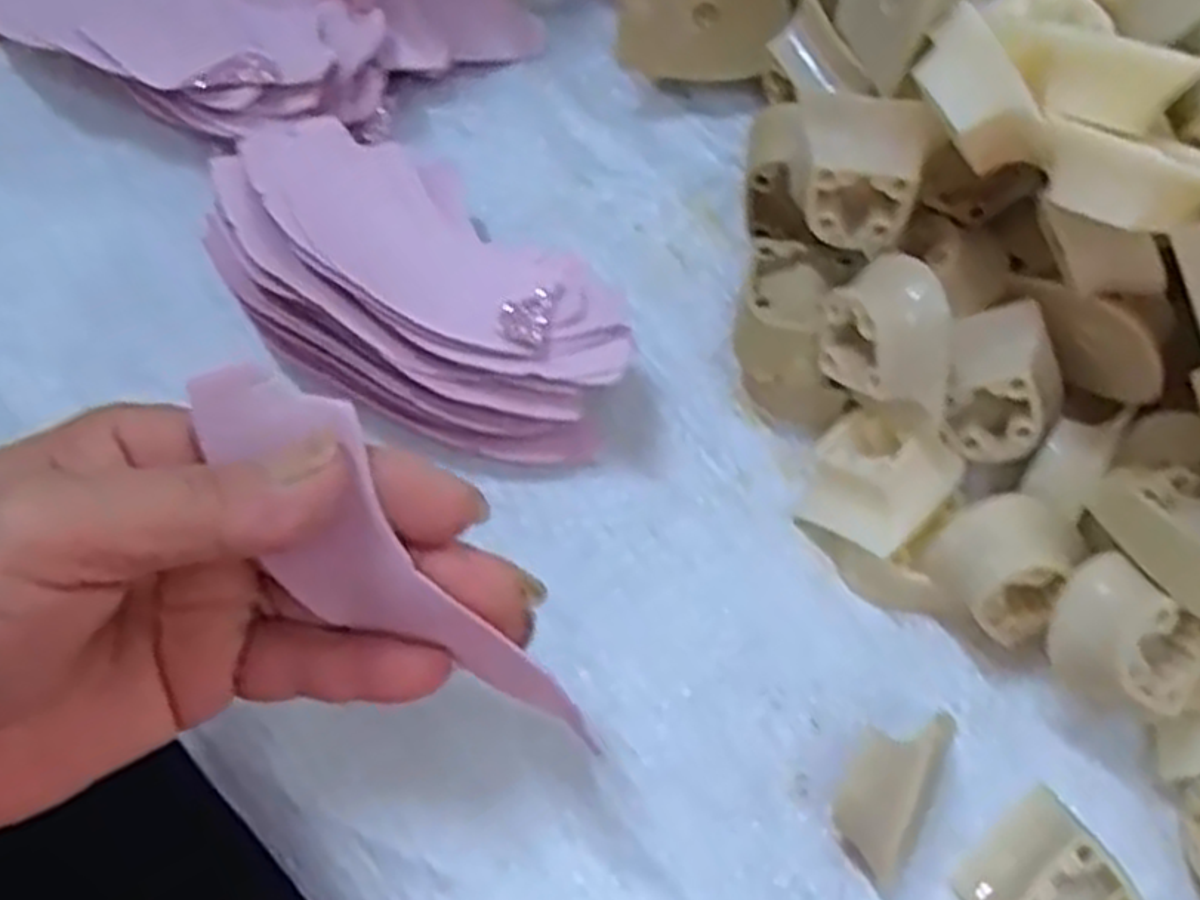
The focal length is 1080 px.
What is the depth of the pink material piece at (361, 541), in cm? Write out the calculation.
Edges: (188, 386), (594, 750)
Physical size ≈ 12.4 cm
Size in pixels = √((594 - 188)² + (750 - 386)²) = 545 px
Distance = focal length · physical size / size in pixels = 1080 · 12.4 / 545 = 24.6 cm
